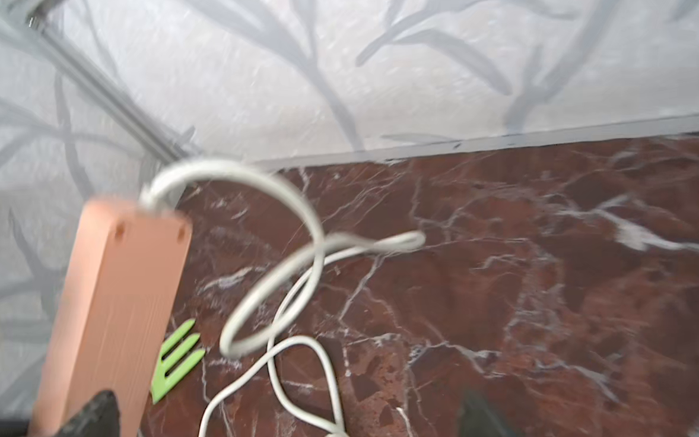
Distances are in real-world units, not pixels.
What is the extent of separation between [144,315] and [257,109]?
443 millimetres

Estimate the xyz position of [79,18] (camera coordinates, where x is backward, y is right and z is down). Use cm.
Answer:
(-51.1, -39.7, -27.5)

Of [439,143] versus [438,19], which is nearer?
[438,19]

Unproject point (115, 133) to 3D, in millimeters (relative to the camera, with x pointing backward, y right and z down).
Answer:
(-660, -427, -143)

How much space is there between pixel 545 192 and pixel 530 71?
118 mm

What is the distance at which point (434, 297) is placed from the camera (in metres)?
0.431

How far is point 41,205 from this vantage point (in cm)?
56.5

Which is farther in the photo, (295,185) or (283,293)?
(295,185)

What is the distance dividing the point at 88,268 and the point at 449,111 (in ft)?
1.432

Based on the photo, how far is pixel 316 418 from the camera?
1.359 feet

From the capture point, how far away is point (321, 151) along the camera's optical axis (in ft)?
2.100

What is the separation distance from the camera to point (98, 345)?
7.52 inches

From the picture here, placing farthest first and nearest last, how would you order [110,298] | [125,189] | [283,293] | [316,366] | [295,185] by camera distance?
[125,189], [295,185], [283,293], [316,366], [110,298]

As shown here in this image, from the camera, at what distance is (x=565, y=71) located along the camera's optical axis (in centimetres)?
43.1

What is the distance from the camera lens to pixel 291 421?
1.401 feet

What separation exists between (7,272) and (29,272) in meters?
0.031

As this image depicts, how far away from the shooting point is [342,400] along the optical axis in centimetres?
41.7

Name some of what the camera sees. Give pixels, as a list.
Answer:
- white cord (227, 168)
